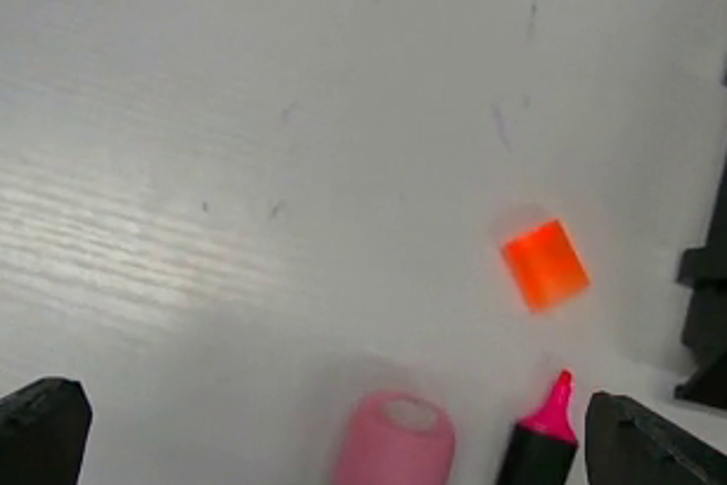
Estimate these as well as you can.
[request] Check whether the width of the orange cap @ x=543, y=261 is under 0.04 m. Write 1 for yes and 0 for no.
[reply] 1
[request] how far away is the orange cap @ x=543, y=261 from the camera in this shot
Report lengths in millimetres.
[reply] 374 mm
